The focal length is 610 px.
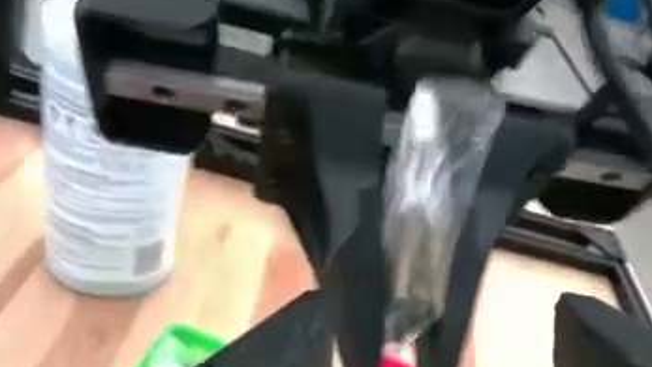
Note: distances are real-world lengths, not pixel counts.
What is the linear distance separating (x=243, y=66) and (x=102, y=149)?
0.28m

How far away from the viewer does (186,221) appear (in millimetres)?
612

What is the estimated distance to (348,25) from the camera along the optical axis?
17.9cm

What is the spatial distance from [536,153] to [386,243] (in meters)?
0.05

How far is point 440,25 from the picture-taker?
7.00 inches

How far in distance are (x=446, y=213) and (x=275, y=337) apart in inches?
2.86

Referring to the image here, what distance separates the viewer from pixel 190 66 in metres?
0.17

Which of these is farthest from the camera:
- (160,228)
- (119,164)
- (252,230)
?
(252,230)

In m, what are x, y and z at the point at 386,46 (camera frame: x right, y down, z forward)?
(0.018, -0.039, 0.176)

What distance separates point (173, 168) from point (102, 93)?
0.957 feet

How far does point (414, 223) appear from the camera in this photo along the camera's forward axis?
0.14m

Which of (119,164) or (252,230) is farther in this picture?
(252,230)

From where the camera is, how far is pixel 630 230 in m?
2.75

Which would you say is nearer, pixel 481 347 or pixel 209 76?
pixel 209 76

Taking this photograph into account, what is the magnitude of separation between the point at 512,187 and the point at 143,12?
0.10 meters

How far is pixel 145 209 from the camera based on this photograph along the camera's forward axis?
0.47 m

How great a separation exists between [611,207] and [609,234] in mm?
607

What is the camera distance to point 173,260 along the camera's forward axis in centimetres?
55.6

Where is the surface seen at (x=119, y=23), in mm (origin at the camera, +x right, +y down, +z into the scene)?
(-49, -38, 154)

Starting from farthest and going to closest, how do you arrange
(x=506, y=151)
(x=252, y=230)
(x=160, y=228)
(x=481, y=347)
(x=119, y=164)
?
(x=252, y=230), (x=481, y=347), (x=160, y=228), (x=119, y=164), (x=506, y=151)

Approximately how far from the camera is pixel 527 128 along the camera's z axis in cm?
16.0

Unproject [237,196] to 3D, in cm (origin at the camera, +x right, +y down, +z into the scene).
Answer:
(-9.3, 1.5, 66.7)
